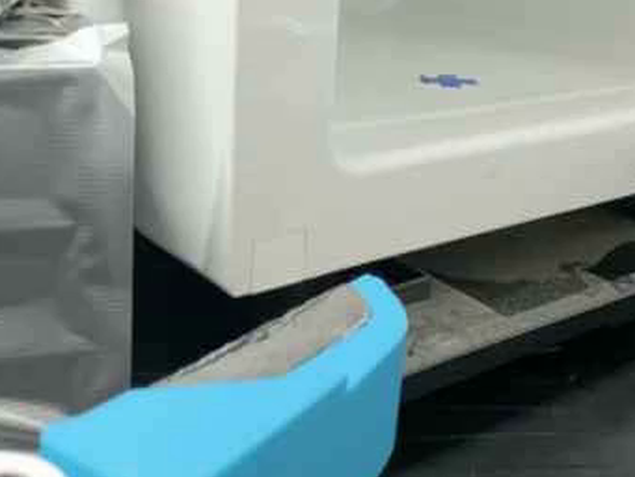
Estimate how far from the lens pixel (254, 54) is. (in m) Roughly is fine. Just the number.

0.21

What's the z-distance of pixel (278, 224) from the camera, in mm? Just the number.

232

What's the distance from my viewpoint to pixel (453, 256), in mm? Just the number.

306

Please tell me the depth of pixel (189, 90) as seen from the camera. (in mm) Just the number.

225

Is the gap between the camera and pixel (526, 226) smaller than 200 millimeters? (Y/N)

N

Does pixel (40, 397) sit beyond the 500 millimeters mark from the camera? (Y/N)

N

